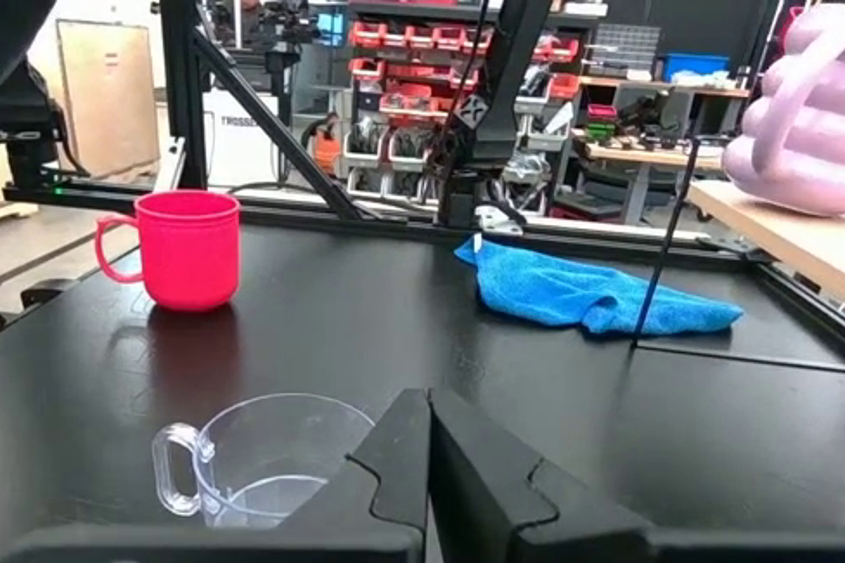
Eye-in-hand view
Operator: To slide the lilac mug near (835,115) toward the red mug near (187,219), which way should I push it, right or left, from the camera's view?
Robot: Left
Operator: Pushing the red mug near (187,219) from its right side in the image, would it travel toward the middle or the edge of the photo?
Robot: The edge
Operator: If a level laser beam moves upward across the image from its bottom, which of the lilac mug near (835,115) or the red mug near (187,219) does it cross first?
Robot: The red mug
